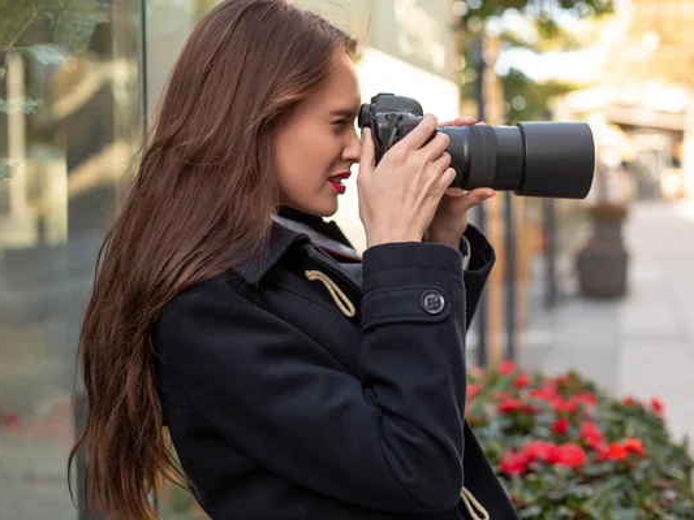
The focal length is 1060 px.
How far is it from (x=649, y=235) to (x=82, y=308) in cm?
1872

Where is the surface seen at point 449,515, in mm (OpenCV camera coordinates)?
(135, 336, 1398)

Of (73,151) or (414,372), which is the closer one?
(414,372)

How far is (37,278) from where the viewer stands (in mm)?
2307

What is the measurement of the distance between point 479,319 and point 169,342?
4713 millimetres

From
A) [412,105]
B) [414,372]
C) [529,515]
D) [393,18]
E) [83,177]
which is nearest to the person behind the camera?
[414,372]

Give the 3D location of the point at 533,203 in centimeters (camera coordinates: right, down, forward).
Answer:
(169, -51, 965)

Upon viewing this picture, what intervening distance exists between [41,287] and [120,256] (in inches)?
37.2

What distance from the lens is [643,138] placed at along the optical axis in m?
40.7

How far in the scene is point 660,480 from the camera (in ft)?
10.1

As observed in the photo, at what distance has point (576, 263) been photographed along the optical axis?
1173 centimetres

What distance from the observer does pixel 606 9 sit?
524 centimetres

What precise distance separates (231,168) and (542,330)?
831cm

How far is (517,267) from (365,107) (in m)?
6.72

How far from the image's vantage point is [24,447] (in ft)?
7.22

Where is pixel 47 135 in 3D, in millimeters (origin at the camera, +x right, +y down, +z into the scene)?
(-639, -265, 2268)

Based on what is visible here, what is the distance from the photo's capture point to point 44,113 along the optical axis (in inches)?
86.2

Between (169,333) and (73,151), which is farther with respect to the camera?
(73,151)

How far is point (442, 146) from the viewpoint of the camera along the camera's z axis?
1391 millimetres

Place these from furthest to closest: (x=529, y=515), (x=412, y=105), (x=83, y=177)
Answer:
(x=529, y=515), (x=83, y=177), (x=412, y=105)

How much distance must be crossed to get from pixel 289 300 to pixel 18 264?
1.11 metres

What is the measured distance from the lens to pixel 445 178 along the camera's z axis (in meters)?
1.39

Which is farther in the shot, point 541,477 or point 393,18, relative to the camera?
point 393,18
